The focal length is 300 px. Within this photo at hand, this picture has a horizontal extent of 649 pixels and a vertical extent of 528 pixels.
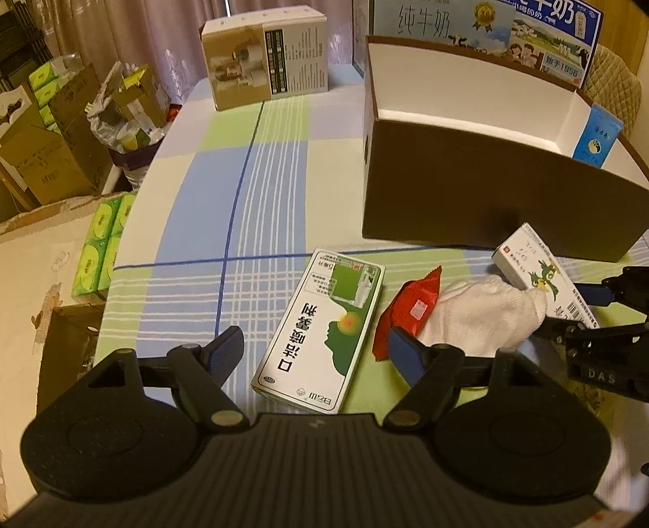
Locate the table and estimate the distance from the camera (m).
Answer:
(259, 171), 0.327 m

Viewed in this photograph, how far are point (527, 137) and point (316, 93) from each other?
1.147 feet

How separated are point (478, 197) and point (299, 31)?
13.29 inches

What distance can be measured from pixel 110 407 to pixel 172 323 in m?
0.187

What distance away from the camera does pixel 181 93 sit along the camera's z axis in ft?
4.034

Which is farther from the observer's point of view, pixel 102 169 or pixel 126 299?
pixel 102 169

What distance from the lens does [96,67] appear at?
3.184 feet

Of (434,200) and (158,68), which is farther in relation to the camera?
(158,68)

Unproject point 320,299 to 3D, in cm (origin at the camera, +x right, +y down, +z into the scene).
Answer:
(0.2, 2.8, 20.3)

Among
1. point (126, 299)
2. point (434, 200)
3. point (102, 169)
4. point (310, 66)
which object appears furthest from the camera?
point (102, 169)

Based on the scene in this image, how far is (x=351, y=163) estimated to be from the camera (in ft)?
1.080

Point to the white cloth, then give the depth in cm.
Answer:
[483, 317], 17.3 cm

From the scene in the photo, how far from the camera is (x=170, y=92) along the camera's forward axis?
3.955 ft

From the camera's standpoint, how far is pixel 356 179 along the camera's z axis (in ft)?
1.028

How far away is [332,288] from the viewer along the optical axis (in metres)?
0.208

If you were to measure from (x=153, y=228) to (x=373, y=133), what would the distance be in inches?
9.40

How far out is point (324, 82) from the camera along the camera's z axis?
1.382 feet

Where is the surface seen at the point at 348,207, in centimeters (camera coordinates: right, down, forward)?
(3.0, -4.9, 29.1)

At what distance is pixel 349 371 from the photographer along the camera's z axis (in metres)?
0.173
